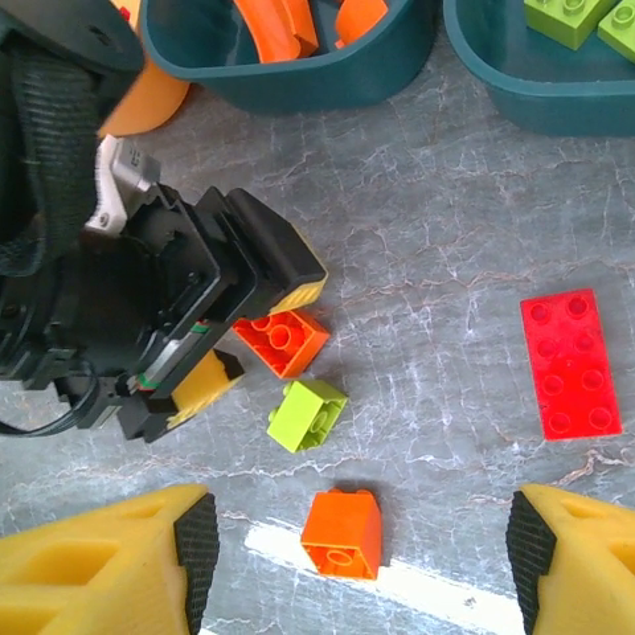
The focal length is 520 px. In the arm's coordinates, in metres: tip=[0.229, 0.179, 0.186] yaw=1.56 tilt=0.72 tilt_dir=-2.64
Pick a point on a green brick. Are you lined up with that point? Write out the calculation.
Green brick: pixel (303, 420)
Where the gripper would land, going straight down: (501, 436)
Gap right in the image ≈ -0.090 m
Gap up in the image ≈ 0.008 m
Image right, in the arm's axes = (cos(yaw), sin(yaw)) = (cos(1.56), sin(1.56)) = (0.011, 1.000)
Image up, in the arm's axes = (-sin(yaw), cos(yaw)) = (-1.000, 0.011)
Move = gap right · image right + gap up · image up = -0.090 · (0.011, 1.000) + 0.008 · (-1.000, 0.011) = (-0.009, -0.090) m
Target = tip + move = (0.229, 0.179) + (-0.009, -0.090) = (0.220, 0.089) m
Distance to move = √((-0.009)² + (-0.090)²) = 0.090 m
Lined up (within 0.02 m)? 0.090 ≥ 0.02, so no
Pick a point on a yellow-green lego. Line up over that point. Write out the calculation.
Yellow-green lego: pixel (568, 29)
Where the gripper would land, going straight down: (501, 436)
Gap right in the image ≈ 0.042 m
Gap up in the image ≈ 0.192 m
Image right, in the arm's axes = (cos(yaw), sin(yaw)) = (cos(1.56), sin(1.56)) = (0.011, 1.000)
Image up, in the arm's axes = (-sin(yaw), cos(yaw)) = (-1.000, 0.011)
Move = gap right · image right + gap up · image up = 0.042 · (0.011, 1.000) + 0.192 · (-1.000, 0.011) = (-0.192, 0.044) m
Target = tip + move = (0.229, 0.179) + (-0.192, 0.044) = (0.037, 0.223) m
Distance to move = √((-0.192)² + 0.044²) = 0.197 m
Already lined up (within 0.02 m)? 0.197 ≥ 0.02, so no
